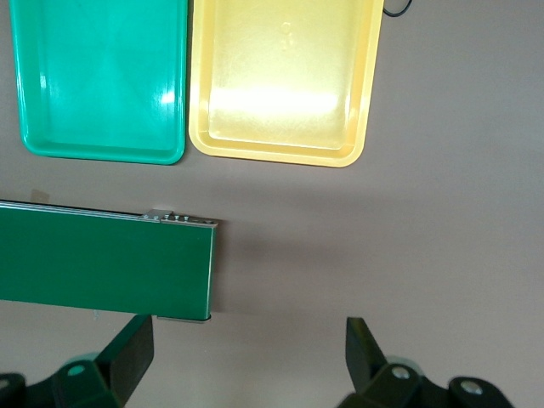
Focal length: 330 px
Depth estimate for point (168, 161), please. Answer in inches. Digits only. 20.0
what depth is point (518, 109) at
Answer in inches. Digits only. 20.1
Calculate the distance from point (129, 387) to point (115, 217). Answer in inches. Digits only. 15.9
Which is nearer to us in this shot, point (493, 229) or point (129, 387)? point (129, 387)
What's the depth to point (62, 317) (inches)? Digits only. 23.1
